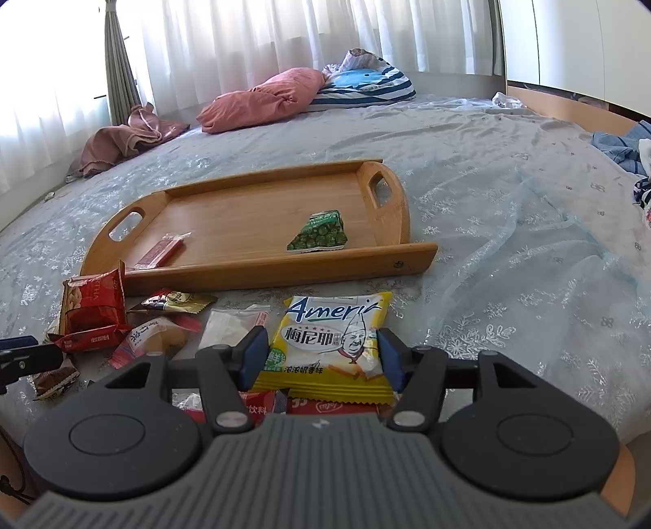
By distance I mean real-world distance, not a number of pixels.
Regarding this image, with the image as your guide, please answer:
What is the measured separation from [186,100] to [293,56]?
69.4 cm

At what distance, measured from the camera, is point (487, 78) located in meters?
1.35

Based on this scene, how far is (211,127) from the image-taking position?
3.528 feet

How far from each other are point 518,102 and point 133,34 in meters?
2.17

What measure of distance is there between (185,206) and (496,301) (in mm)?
403

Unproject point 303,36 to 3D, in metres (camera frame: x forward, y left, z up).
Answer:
(1.348, 0.102, 1.221)

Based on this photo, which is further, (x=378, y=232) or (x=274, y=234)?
(x=274, y=234)

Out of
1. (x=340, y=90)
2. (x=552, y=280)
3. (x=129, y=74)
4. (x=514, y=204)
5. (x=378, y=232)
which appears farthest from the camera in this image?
(x=129, y=74)

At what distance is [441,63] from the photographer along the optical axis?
1.35 m

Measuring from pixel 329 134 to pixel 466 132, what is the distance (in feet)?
1.13

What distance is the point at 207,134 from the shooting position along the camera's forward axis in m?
1.15

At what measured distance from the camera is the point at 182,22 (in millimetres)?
1240

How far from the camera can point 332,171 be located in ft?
1.41

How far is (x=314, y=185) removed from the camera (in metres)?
0.40

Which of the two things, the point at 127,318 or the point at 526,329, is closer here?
the point at 526,329

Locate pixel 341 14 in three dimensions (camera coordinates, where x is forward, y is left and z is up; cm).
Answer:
(125.9, -10.3, 133.3)

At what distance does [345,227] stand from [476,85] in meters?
1.70

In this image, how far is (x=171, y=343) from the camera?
18.0 cm

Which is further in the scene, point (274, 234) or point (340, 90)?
point (340, 90)

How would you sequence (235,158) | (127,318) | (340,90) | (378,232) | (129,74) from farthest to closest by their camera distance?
1. (129,74)
2. (340,90)
3. (235,158)
4. (378,232)
5. (127,318)

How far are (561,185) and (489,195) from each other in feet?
0.52

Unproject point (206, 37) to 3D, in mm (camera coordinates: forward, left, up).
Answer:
(1316, 667, 1274)

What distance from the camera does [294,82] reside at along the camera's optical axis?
1.09m
